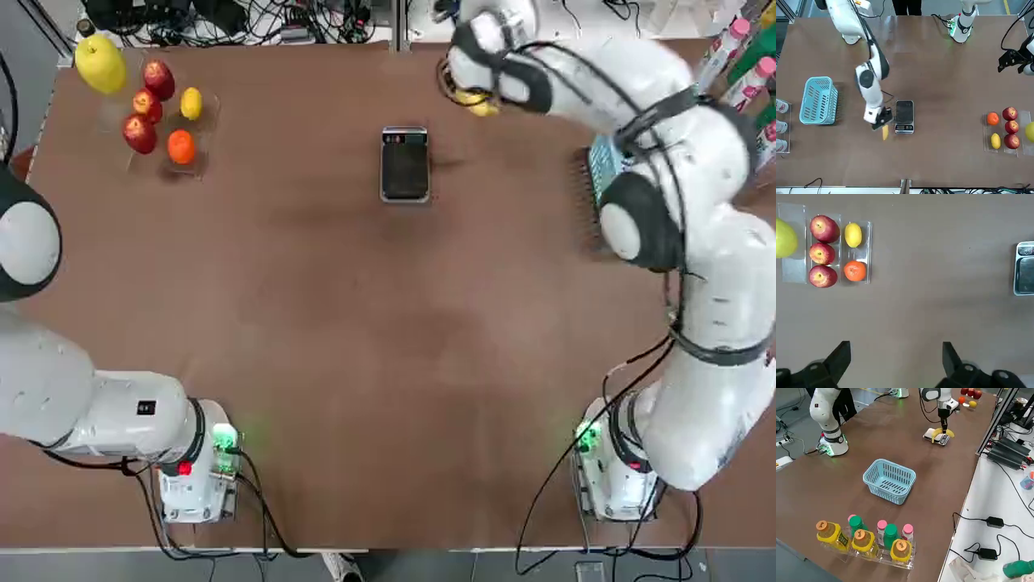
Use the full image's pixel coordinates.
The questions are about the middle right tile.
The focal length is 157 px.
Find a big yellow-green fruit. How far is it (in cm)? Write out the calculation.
Location: (786, 239)
Endpoints: (787, 222), (787, 256)
Size in the image = 256 - 222 = 34 px
Real size ≈ 9.0 cm
Depth = focal length * real size / size in the image = 157 * 9.0 / 34 = 41.6 cm
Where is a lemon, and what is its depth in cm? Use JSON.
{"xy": [853, 235], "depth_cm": 53.1}
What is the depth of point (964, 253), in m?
0.610
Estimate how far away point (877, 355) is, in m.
0.683
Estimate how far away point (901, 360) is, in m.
0.684
